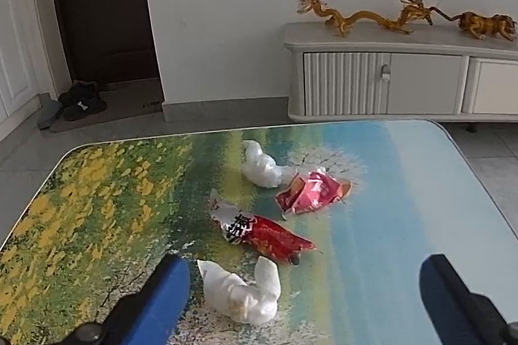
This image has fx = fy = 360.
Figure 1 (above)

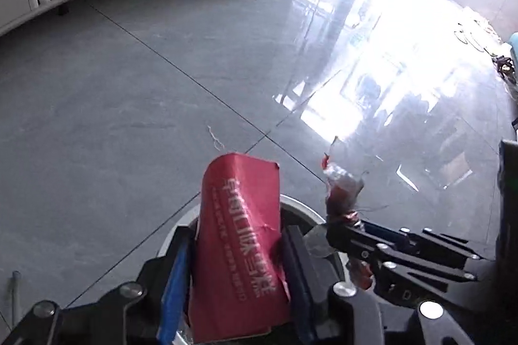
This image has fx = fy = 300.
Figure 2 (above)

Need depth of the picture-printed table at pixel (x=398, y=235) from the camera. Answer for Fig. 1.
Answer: 32.9 cm
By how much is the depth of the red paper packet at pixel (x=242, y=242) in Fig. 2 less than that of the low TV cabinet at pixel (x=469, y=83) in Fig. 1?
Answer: 108.6 cm
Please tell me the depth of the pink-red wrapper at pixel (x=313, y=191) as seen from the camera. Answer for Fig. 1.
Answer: 35.1 cm
